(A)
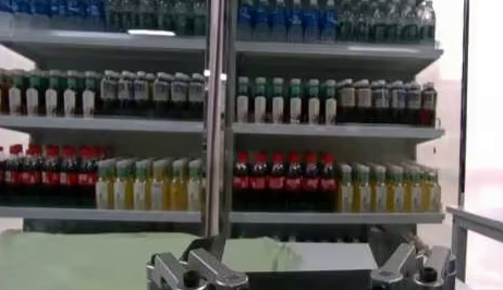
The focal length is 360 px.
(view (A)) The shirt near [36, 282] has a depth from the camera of 51cm.
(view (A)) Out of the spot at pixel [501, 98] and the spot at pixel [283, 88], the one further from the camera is the spot at pixel [501, 98].
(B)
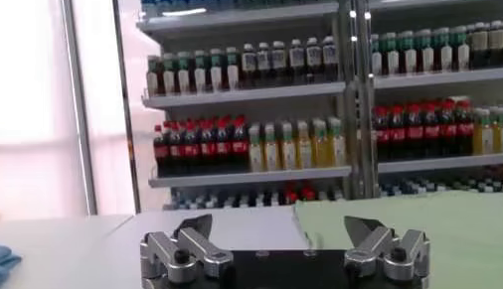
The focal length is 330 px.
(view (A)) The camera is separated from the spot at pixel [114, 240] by 71cm.
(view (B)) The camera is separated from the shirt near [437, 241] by 49cm.
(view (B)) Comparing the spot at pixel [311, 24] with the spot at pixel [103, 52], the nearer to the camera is the spot at pixel [311, 24].
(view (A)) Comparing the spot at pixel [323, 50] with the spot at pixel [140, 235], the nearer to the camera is the spot at pixel [140, 235].
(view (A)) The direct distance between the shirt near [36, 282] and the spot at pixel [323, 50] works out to 127cm.
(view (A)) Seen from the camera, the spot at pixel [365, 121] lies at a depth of 148cm.
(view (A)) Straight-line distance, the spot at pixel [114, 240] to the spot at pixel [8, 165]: 105cm.
